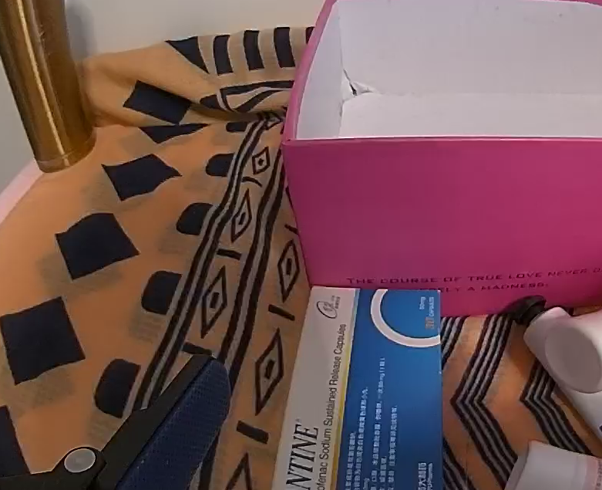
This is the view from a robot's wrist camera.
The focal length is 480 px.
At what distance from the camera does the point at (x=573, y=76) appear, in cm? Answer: 35.0 cm
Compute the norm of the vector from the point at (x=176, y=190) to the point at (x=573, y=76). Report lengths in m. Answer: 0.350 m
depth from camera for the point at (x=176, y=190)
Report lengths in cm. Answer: 35.2 cm
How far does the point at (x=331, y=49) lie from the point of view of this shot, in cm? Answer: 31.6 cm
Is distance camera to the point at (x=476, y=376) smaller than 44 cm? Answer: Yes
